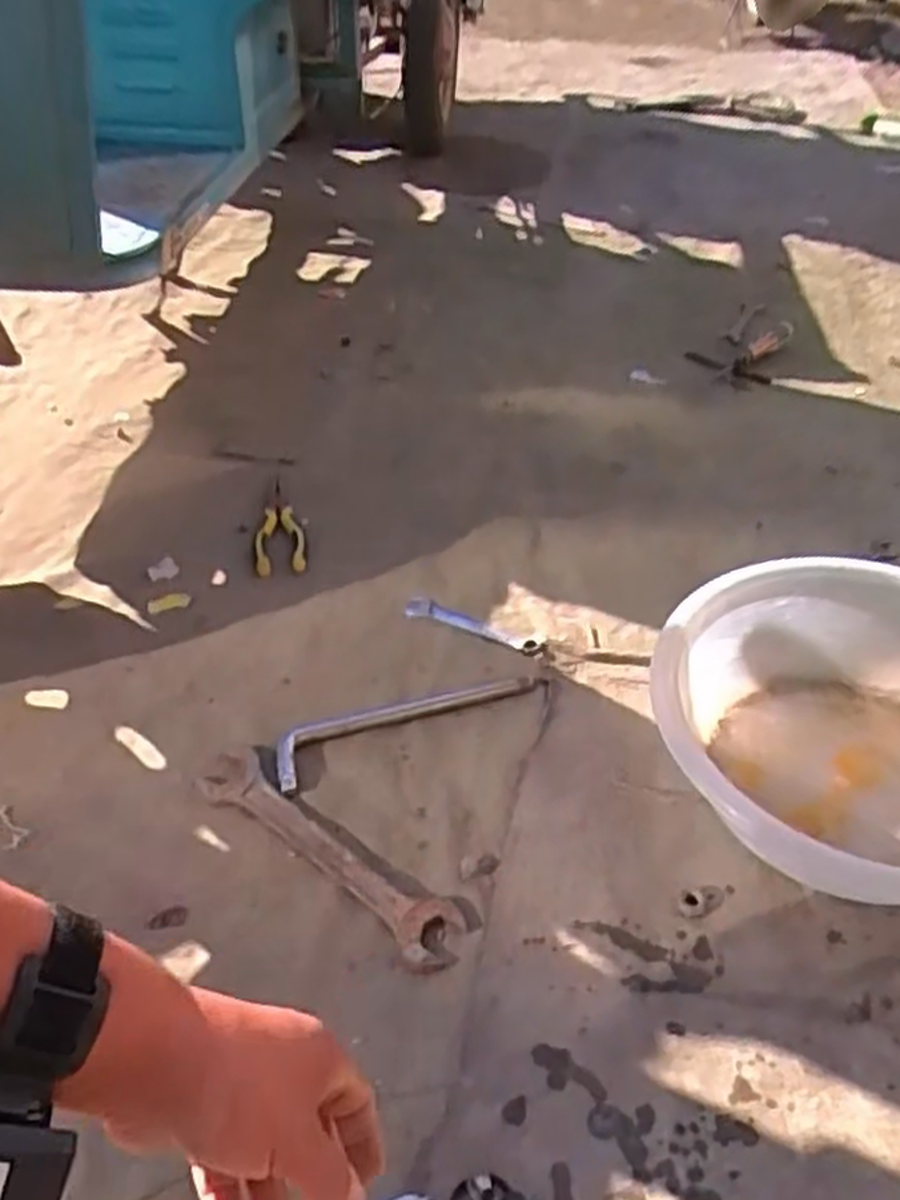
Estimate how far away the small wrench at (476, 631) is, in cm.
97.0
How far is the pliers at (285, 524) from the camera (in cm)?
108.0
